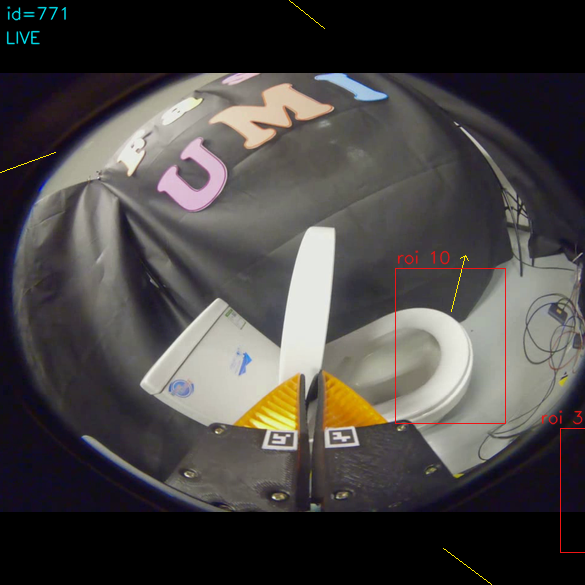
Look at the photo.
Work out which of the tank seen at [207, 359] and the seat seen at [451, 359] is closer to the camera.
seat
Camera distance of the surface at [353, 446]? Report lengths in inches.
2.1
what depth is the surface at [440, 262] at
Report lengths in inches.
21.7
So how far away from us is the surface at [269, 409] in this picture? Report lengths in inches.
3.6
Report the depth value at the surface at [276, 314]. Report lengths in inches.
32.7
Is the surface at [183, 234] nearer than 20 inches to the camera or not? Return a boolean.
false
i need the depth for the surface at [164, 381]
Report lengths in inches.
10.4
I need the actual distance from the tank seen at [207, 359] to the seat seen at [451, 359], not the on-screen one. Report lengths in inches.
18.7
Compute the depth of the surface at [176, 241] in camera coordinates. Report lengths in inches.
28.5
